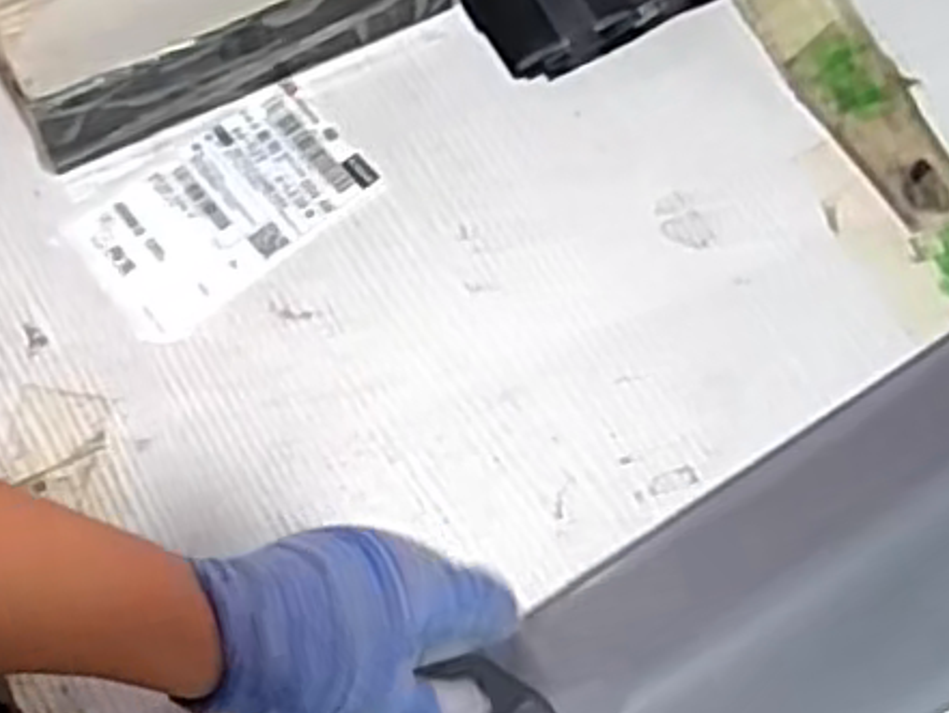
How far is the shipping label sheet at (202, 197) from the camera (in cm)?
58.2
